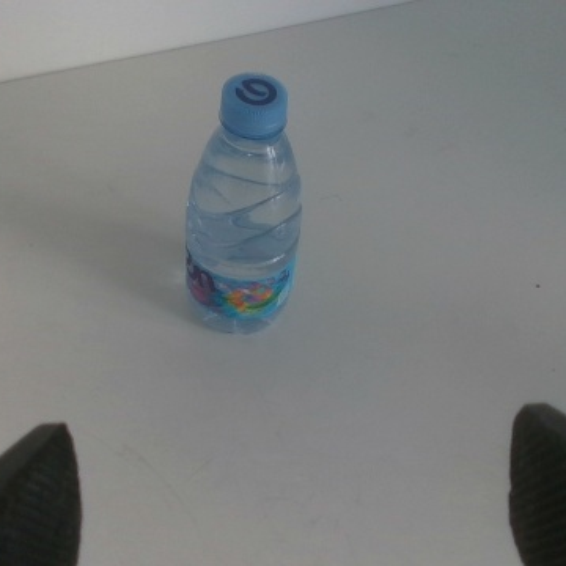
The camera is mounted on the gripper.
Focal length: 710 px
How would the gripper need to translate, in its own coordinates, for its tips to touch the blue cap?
left 0.014m, up 0.035m, forward 0.234m

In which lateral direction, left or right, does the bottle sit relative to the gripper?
left

